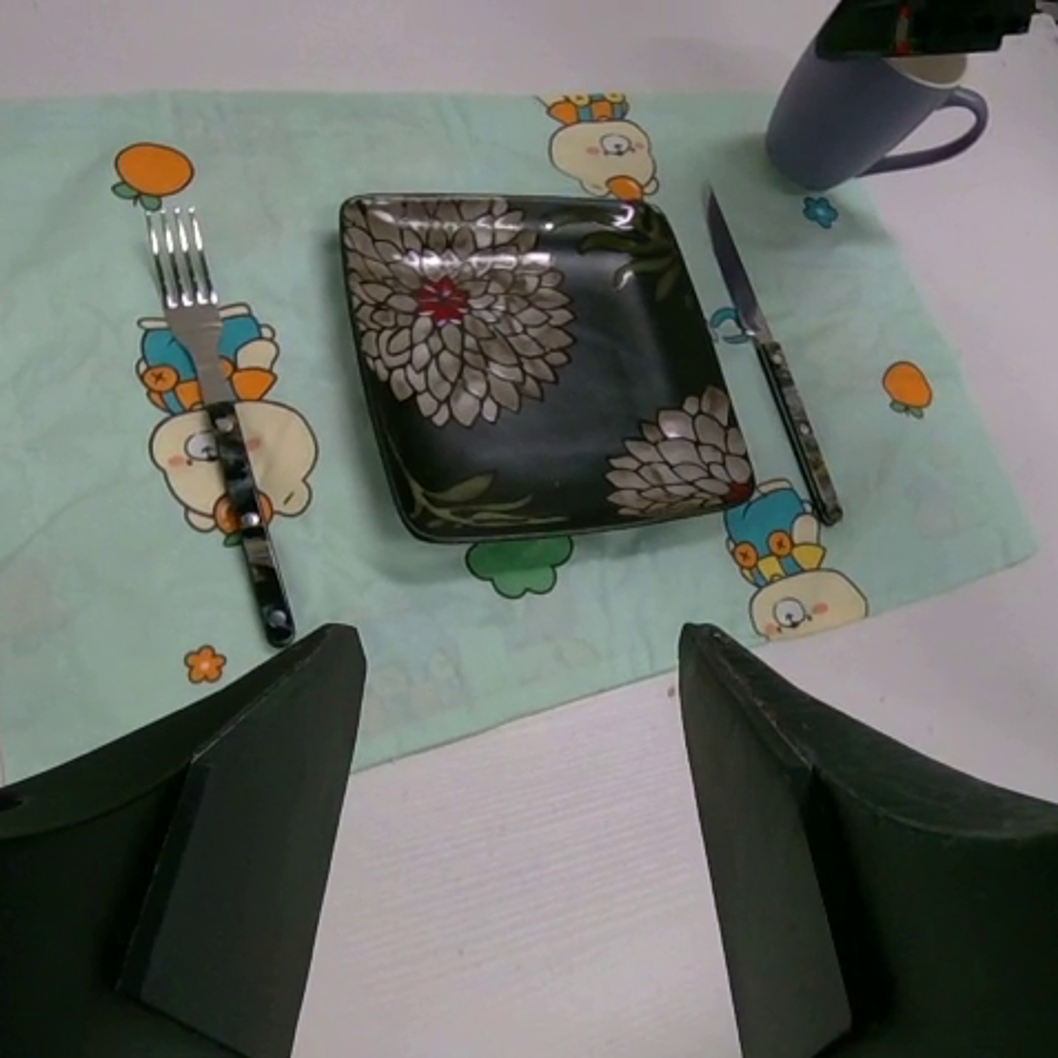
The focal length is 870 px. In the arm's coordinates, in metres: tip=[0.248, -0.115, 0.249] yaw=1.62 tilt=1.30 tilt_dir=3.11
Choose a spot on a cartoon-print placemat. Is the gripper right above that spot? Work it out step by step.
Cartoon-print placemat: pixel (36, 291)
Spot straight below the gripper: (362, 797)
Error right in the picture ≈ -0.165 m
Error up in the picture ≈ 0.214 m
Picture right, in the arm's axes = (cos(yaw), sin(yaw)) = (cos(1.62), sin(1.62)) = (-0.049, 0.999)
Picture up, in the arm's axes = (-sin(yaw), cos(yaw)) = (-0.999, -0.049)
Move = error right × picture right + error up × picture up = -0.165 × (-0.049, 0.999) + 0.214 × (-0.999, -0.049) = (-0.206, -0.175) m
New position = tip + move = (0.248, -0.115) + (-0.206, -0.175) = (0.042, -0.290) m
Length of the move = √((-0.206)² + (-0.175)²) = 0.270 m
Lined up (within 0.02 m)? 0.270 ≥ 0.02, so no
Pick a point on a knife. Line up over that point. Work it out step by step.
Knife: pixel (772, 367)
Spot straight below the gripper: (362, 797)
Error right in the picture ≈ 0.218 m
Error up in the picture ≈ 0.251 m
Picture right, in the arm's axes = (cos(yaw), sin(yaw)) = (cos(1.62), sin(1.62)) = (-0.049, 0.999)
Picture up, in the arm's axes = (-sin(yaw), cos(yaw)) = (-0.999, -0.049)
Move = error right × picture right + error up × picture up = 0.218 × (-0.049, 0.999) + 0.251 × (-0.999, -0.049) = (-0.261, 0.205) m
New position = tip + move = (0.248, -0.115) + (-0.261, 0.205) = (-0.013, 0.090) m
Length of the move = √((-0.261)² + 0.205²) = 0.332 m
Already lined up (within 0.02 m)? 0.332 ≥ 0.02, so no
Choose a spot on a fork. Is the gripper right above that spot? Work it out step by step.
Fork: pixel (222, 444)
Spot straight below the gripper: (362, 797)
Error right in the picture ≈ -0.075 m
Error up in the picture ≈ 0.148 m
Picture right, in the arm's axes = (cos(yaw), sin(yaw)) = (cos(1.62), sin(1.62)) = (-0.049, 0.999)
Picture up, in the arm's axes = (-sin(yaw), cos(yaw)) = (-0.999, -0.049)
Move = error right × picture right + error up × picture up = -0.075 × (-0.049, 0.999) + 0.148 × (-0.999, -0.049) = (-0.144, -0.082) m
New position = tip + move = (0.248, -0.115) + (-0.144, -0.082) = (0.104, -0.197) m
Length of the move = √((-0.144)² + (-0.082)²) = 0.166 m
Lined up (within 0.02 m)? 0.166 ≥ 0.02, so no
